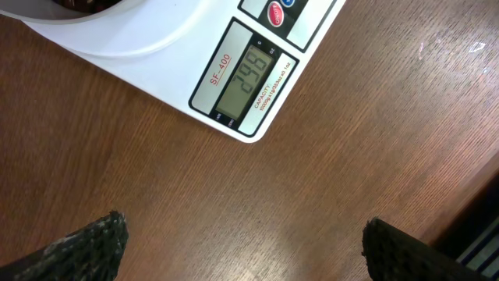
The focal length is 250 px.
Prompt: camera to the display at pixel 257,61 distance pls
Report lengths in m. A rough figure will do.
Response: 0.18 metres.

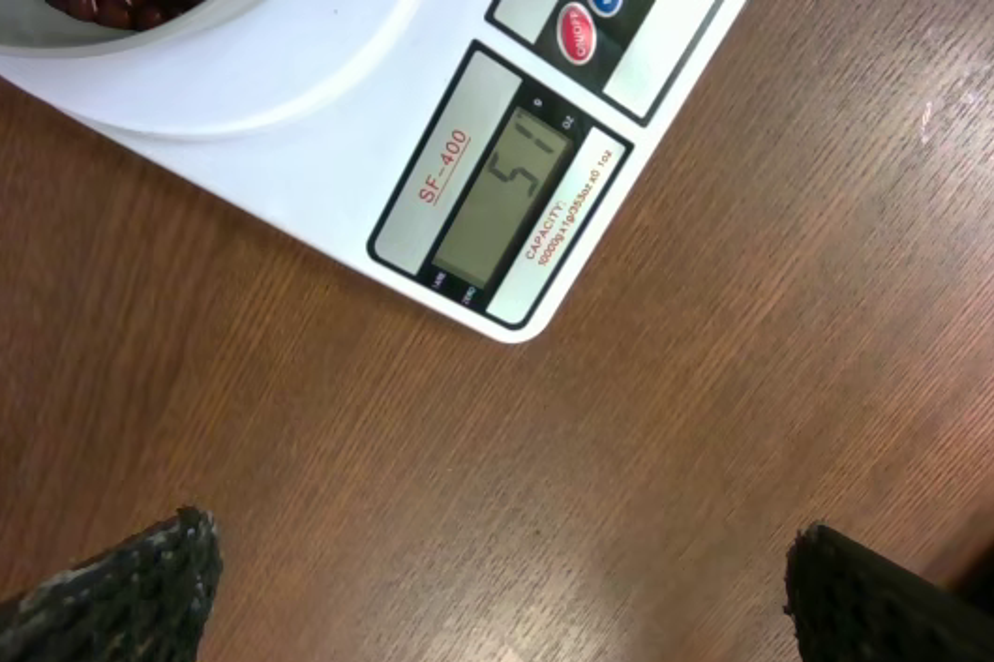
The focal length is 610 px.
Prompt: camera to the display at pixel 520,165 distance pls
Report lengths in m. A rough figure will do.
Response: 0.18 metres.

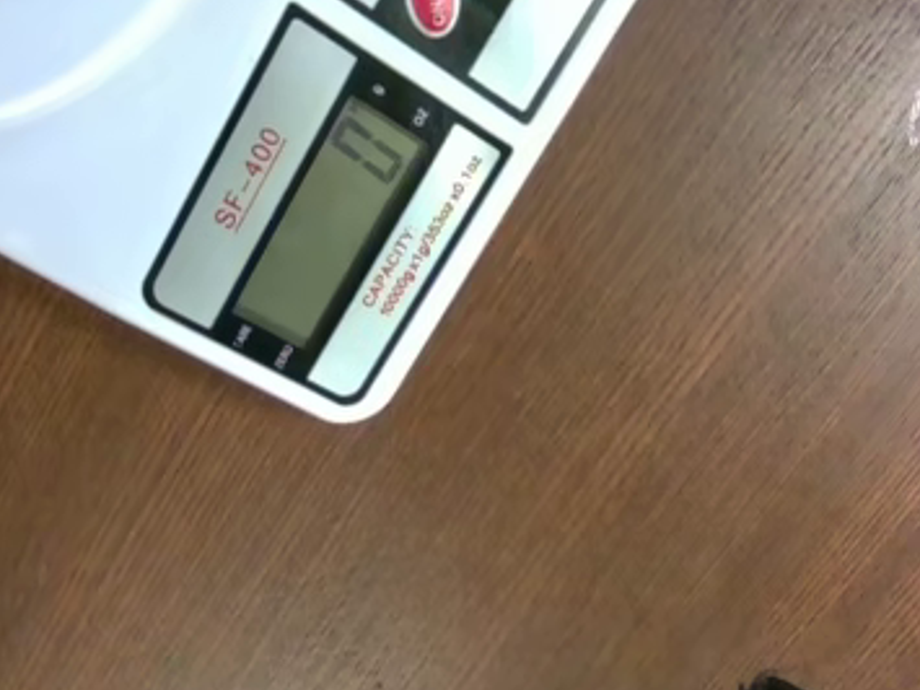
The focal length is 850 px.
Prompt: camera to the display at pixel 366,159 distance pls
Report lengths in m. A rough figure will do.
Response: 0.18 metres.

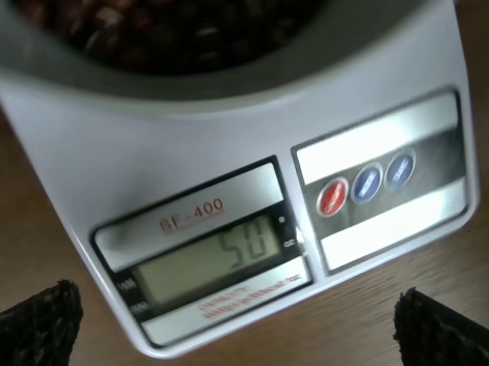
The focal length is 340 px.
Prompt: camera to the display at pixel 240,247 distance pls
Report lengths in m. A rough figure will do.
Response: 0.12 metres.

